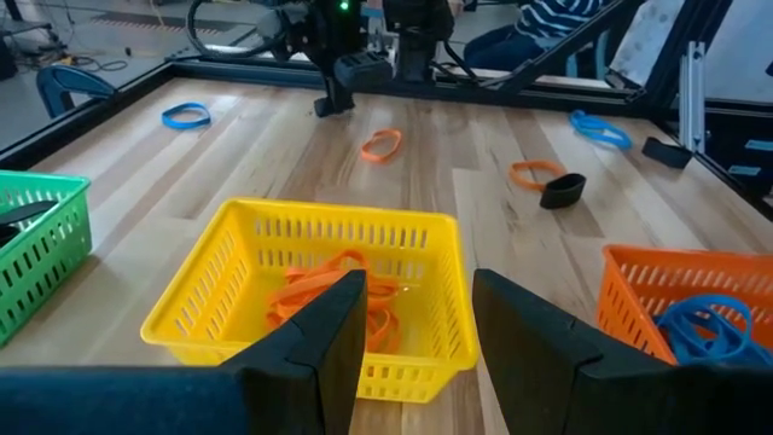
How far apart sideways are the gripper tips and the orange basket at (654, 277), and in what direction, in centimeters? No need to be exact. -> right: 16 centimeters
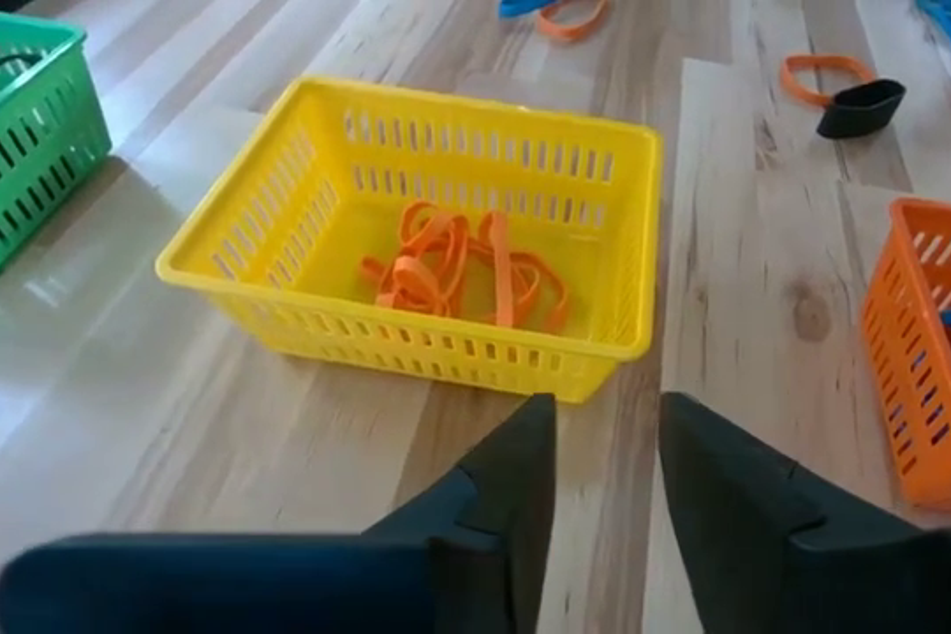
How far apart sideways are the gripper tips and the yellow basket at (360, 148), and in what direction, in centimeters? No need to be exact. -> left: 10 centimeters
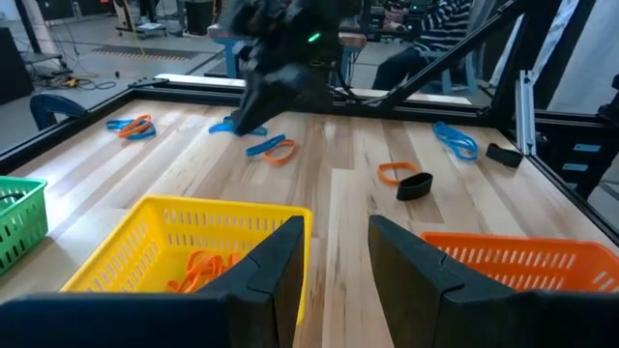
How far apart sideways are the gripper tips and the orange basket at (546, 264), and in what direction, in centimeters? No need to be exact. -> right: 19 centimeters
